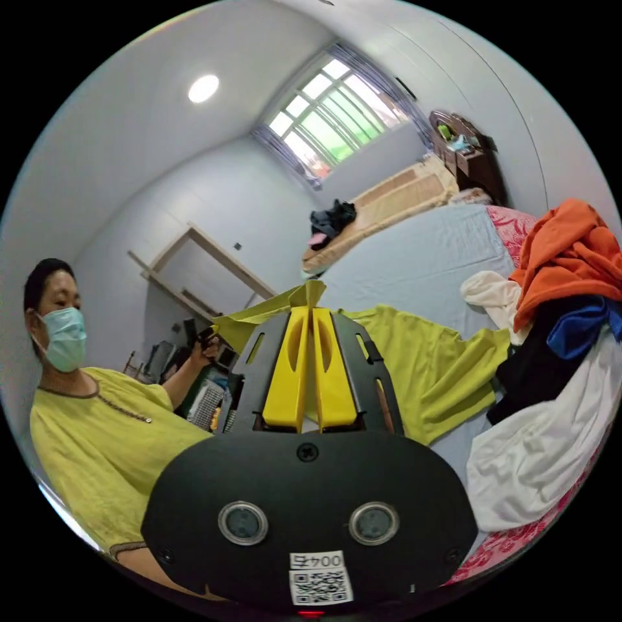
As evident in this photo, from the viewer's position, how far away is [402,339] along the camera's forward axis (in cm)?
46.5

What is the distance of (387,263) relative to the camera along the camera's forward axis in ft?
2.349

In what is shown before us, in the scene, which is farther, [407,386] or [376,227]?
[376,227]

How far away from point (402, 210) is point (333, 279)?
110.1cm

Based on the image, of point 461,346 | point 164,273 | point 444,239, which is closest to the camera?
point 461,346

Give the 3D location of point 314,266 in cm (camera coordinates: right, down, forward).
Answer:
(4.0, -61.8, 222.8)

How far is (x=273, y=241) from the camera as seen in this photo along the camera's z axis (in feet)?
9.187

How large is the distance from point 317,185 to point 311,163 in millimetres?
505

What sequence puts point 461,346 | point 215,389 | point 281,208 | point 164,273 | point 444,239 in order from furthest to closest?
point 281,208, point 164,273, point 215,389, point 444,239, point 461,346

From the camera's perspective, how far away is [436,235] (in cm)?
58.1

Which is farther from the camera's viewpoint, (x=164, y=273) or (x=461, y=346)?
(x=164, y=273)

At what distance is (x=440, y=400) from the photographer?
0.975 feet

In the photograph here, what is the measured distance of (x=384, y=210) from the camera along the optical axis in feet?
5.310

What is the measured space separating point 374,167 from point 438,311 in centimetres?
331.5

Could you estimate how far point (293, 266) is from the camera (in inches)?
117.21

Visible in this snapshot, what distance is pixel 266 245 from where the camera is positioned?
2730 mm

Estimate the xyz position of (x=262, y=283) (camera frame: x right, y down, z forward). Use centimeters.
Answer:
(-71.8, -47.9, 259.9)

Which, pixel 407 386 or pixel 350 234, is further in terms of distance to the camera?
pixel 350 234

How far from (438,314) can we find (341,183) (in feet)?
11.713

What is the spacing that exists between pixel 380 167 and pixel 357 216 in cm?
148.0

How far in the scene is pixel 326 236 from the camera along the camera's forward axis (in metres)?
2.090

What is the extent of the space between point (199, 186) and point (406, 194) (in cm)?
284.9

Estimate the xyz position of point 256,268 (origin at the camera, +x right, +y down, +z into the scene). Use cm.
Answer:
(-83.2, -71.4, 261.6)
